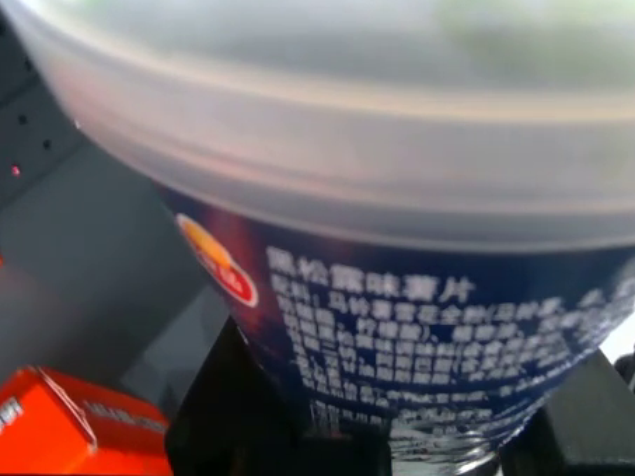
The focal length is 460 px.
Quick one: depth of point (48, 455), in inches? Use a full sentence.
Along the camera's viewing axis, point (48, 455) is 5.6 in out.
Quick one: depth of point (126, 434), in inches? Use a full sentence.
Along the camera's viewing axis, point (126, 434) is 6.5 in out.
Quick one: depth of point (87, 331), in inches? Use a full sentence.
Along the camera's viewing axis, point (87, 331) is 10.5 in out.
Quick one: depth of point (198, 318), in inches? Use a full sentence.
Along the camera's viewing axis, point (198, 318) is 10.3 in out.
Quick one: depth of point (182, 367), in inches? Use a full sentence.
Along the camera's viewing axis, point (182, 367) is 9.8 in out.
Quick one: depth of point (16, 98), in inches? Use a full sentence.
Along the camera's viewing axis, point (16, 98) is 11.6 in out.
